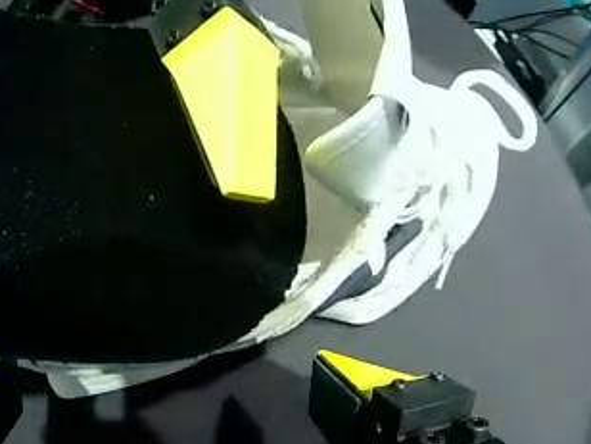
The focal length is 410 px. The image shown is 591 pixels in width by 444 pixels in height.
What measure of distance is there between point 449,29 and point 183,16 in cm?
38.6

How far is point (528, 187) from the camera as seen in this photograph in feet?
1.013

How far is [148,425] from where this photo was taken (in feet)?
0.530

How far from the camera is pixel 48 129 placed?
0.052 m

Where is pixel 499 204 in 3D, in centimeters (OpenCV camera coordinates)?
(16.1, -1.2, 28.7)

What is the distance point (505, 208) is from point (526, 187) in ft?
0.147

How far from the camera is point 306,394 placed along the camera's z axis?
0.191m

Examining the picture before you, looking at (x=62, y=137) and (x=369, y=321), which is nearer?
(x=62, y=137)

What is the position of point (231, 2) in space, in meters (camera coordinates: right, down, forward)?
(-0.012, -0.051, 0.084)

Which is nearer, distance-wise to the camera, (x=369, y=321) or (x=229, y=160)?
(x=229, y=160)

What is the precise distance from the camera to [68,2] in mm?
106

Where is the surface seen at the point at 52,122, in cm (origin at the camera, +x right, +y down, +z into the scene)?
(-3.7, -1.6, 5.4)

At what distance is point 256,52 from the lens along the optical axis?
85 mm

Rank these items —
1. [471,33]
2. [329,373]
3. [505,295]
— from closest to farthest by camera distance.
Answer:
[329,373]
[505,295]
[471,33]

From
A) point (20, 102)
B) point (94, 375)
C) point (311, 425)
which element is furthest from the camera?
point (311, 425)

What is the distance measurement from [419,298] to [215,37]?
0.196 metres

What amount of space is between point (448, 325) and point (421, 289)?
29 mm

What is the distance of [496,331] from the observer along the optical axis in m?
0.240

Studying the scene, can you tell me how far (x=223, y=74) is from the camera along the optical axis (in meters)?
0.080

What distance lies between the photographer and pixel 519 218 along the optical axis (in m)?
0.289

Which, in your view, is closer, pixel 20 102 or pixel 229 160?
pixel 20 102

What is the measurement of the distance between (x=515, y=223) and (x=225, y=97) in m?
0.280

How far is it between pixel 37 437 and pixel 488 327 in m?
0.264
